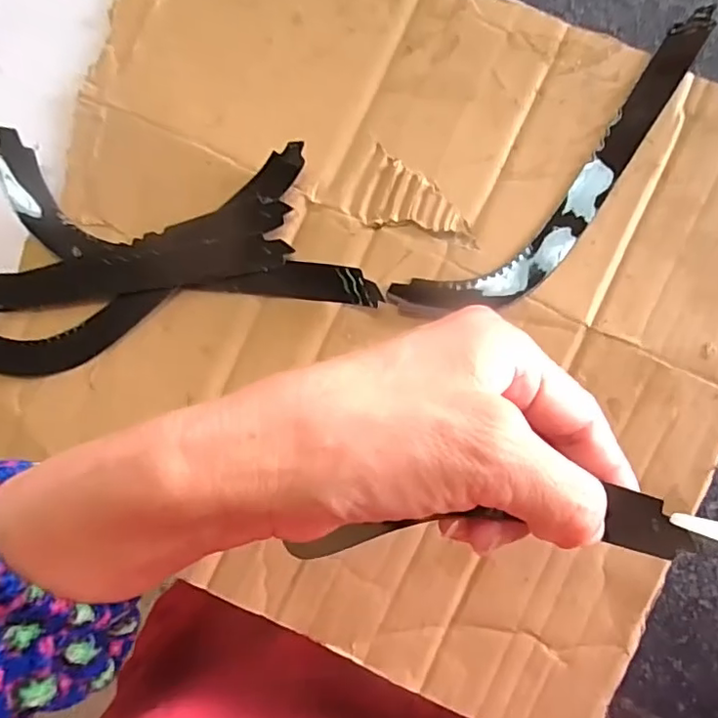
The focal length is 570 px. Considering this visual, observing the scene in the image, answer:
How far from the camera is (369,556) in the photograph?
10.86 inches

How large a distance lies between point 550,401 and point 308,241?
169 millimetres

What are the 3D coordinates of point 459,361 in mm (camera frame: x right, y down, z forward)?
(27, 1, 145)

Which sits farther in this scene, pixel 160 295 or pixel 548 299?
pixel 160 295

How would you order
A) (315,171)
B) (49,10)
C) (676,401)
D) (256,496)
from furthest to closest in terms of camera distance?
(49,10)
(315,171)
(676,401)
(256,496)

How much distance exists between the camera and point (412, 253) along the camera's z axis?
28.4 centimetres

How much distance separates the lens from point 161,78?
313 mm

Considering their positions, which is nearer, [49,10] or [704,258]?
[704,258]

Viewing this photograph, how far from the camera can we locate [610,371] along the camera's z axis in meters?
0.265

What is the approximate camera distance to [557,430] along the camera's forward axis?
164 mm

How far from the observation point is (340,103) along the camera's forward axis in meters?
0.299

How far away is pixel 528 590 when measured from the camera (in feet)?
0.861

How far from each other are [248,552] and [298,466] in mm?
177

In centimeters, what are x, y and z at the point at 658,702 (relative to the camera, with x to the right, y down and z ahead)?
(15.1, 17.5, 25.7)

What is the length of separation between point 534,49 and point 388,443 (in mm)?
246

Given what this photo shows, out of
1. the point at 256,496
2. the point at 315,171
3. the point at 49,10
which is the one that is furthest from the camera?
the point at 49,10

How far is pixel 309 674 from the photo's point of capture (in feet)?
1.177

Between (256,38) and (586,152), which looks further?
(256,38)

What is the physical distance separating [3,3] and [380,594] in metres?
0.357

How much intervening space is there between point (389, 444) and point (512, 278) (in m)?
0.174

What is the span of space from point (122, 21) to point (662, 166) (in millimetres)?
282

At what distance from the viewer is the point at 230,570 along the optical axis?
28.7cm

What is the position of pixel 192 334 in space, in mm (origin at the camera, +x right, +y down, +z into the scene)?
(-82, -11, 305)
